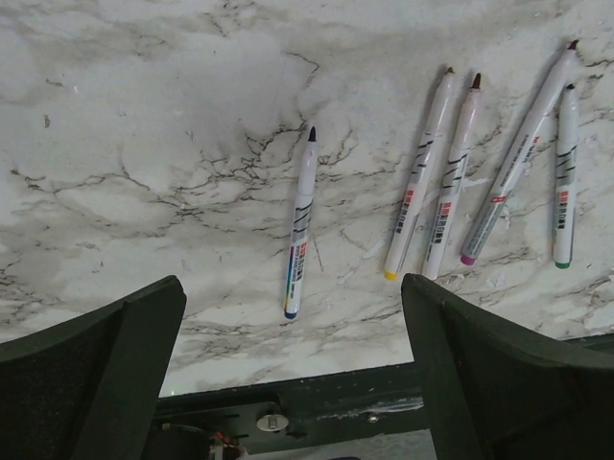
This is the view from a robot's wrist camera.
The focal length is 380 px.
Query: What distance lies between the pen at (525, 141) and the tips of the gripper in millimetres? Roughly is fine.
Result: 142 millimeters
